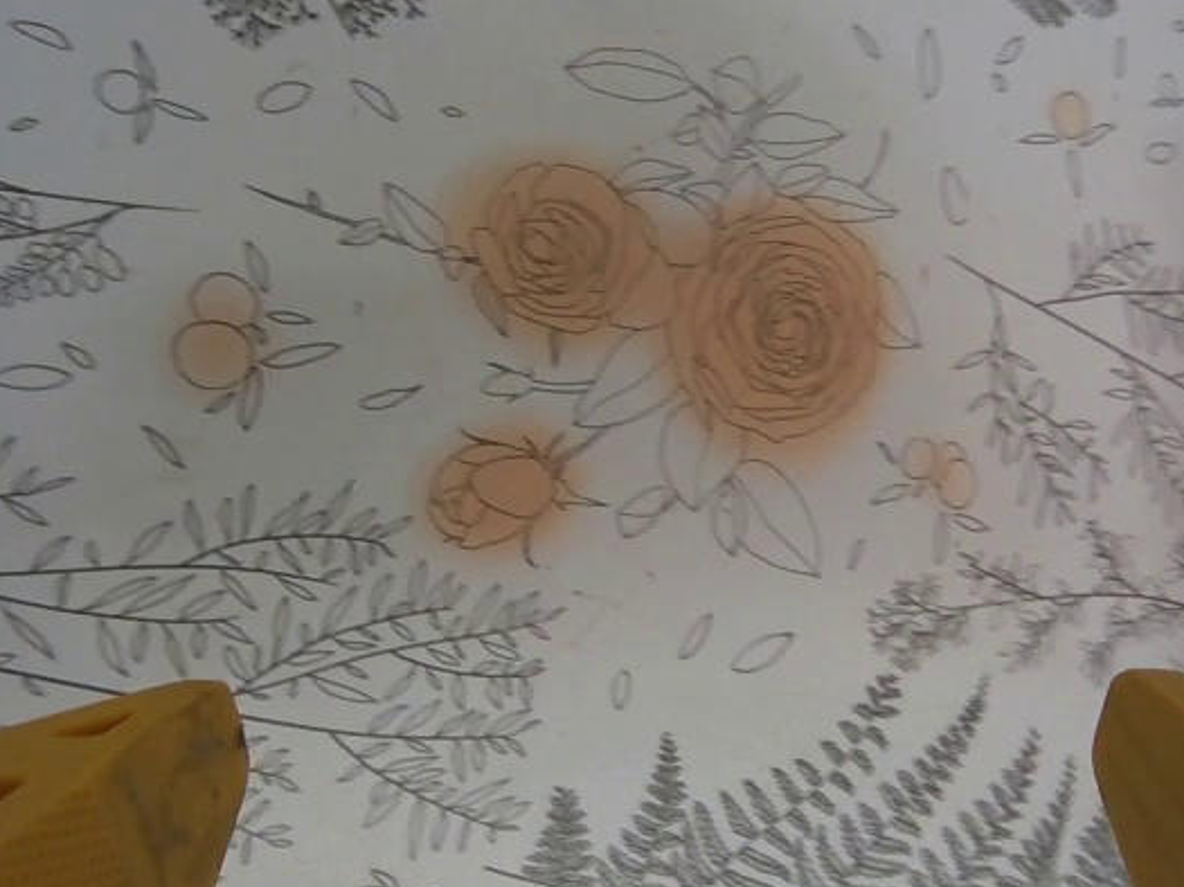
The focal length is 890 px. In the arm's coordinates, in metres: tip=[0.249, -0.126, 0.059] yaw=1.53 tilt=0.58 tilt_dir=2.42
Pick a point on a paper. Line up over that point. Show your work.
Paper: pixel (662, 334)
Spot straight below the gripper: (543, 609)
Error right in the picture ~ 0.020 m
Error up in the picture ~ 0.044 m
Picture right, in the arm's axes = (cos(yaw), sin(yaw)) = (cos(1.53), sin(1.53)) = (0.041, 0.999)
Picture up, in the arm's axes = (-sin(yaw), cos(yaw)) = (-0.999, 0.041)
Move = error right * picture right + error up * picture up = 0.020 * (0.041, 0.999) + 0.044 * (-0.999, 0.041) = (-0.043, 0.022) m
Target = tip + move = (0.249, -0.126) + (-0.043, 0.022) = (0.206, -0.104) m
Length of the move = sqrt((-0.043)**2 + 0.022**2) = 0.048 m
Lined up before the move (within 0.02 m)? 0.048 >= 0.02, so no
